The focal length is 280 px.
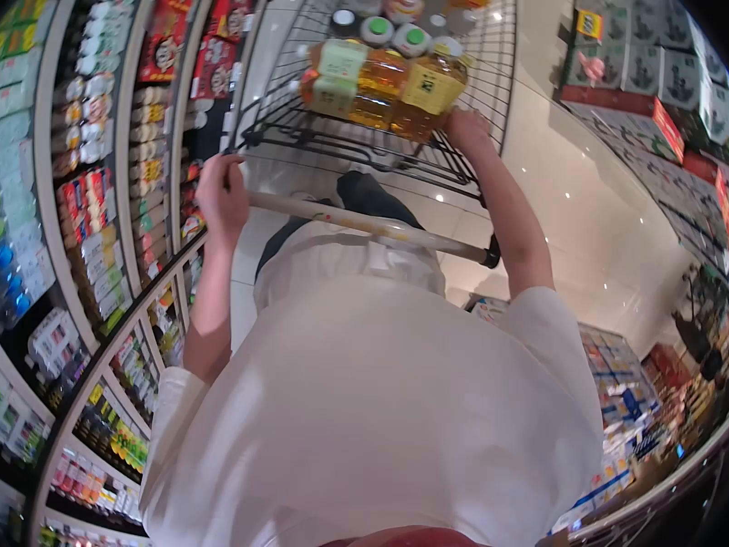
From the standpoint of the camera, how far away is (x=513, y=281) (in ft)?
1.153

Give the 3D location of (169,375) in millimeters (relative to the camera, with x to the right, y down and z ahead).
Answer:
(-238, 126, 269)

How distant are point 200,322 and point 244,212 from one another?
0.599 ft

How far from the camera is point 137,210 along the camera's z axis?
2.152ft

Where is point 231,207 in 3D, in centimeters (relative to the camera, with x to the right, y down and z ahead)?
(-19.9, -10.0, 38.2)

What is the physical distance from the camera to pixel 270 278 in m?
0.505

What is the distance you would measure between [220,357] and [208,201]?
247 mm

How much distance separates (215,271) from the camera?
15.45 inches

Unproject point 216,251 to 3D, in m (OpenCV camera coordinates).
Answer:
(-0.229, -0.035, 0.394)

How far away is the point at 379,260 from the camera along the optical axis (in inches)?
17.04

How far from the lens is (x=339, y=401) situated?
21.6cm

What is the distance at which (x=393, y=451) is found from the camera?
0.170m

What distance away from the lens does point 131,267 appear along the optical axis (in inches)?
24.91

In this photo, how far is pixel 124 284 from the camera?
2.073 feet
